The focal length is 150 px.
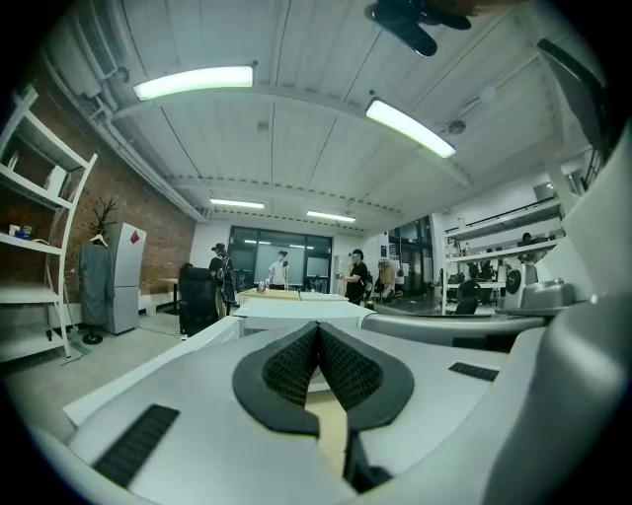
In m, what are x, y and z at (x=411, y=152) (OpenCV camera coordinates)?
(1.370, -1.436, 1.720)

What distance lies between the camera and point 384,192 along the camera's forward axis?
2.87 meters

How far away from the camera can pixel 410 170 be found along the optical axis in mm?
2082

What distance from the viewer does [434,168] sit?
1.90m

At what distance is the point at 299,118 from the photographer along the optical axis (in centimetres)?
144.4

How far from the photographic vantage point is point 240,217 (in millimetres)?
4430

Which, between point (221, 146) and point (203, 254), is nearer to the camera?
point (221, 146)

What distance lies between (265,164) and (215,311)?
7.872ft

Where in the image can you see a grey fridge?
[118,277]

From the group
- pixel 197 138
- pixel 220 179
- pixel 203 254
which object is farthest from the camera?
pixel 203 254

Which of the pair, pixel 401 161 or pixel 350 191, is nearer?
pixel 401 161

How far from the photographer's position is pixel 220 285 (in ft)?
7.47

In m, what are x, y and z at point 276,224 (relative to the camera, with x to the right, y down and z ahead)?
(-1.339, -0.866, 4.724)

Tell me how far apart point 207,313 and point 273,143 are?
2.48m

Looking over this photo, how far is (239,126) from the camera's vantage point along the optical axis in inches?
58.39

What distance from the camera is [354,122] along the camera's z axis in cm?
125.1

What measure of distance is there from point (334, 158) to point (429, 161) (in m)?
1.51

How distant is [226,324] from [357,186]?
120.61 inches
